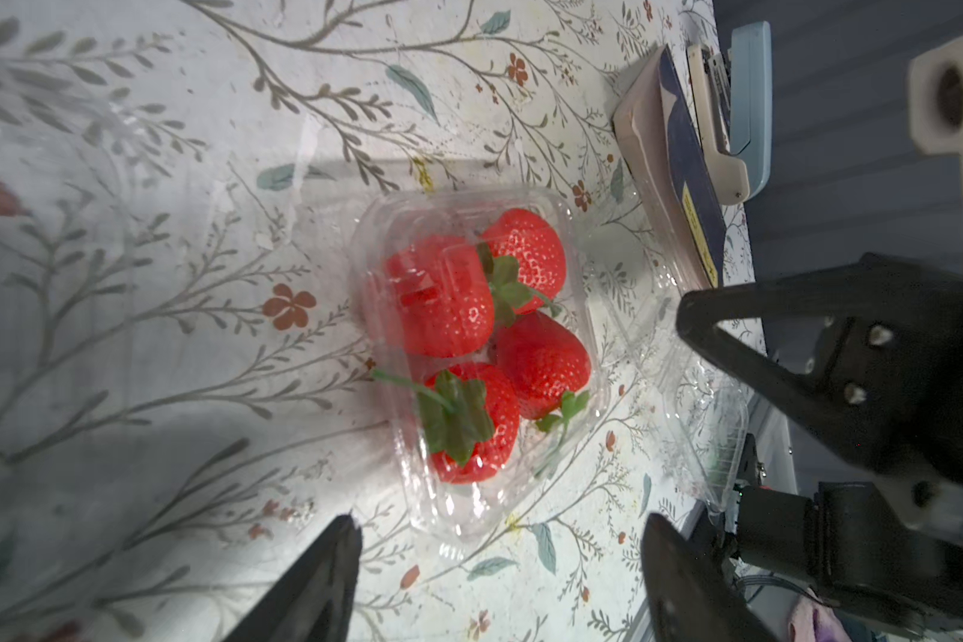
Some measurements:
Q1. Tell the distance of the fingers tips to the container at pixel (x=455, y=511). [cm] Just the number.
A1. 7.4

Q2. Quick one: in the hand's frame, is the strawberry at pixel (x=543, y=358) up or down from the tool line, and how far? [cm] Just the number. Count up as positive.
A2. 0.6

Q3. In order to align with the strawberry at pixel (x=543, y=358), should the arm translate left or right?
A3. right

Q4. Depth to the strawberry at pixel (x=543, y=358), please. [cm] Just the number.
A4. 14.6

